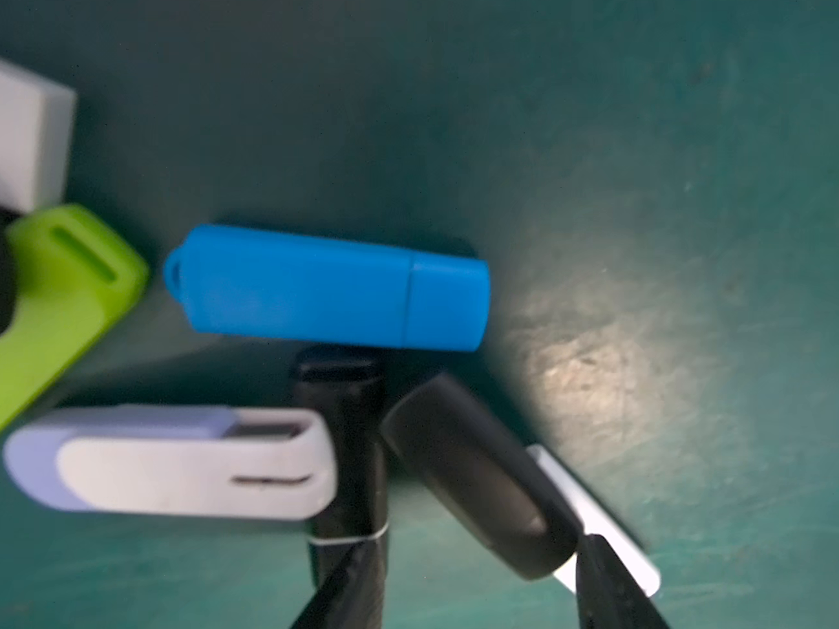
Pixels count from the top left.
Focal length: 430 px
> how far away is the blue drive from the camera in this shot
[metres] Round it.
0.07 m.
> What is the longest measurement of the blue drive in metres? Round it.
0.06 m.
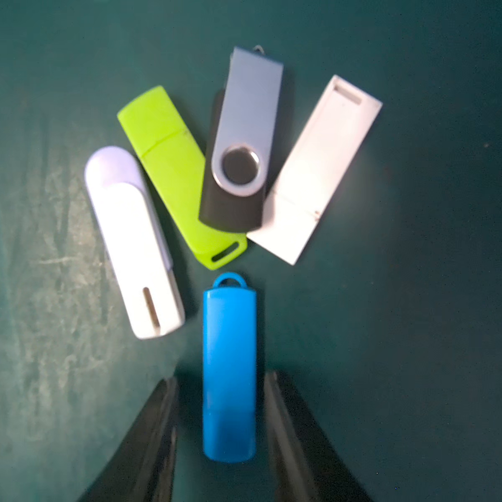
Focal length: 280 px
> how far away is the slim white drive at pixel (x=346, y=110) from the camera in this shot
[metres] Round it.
0.09 m.
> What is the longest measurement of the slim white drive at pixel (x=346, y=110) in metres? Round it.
0.06 m.
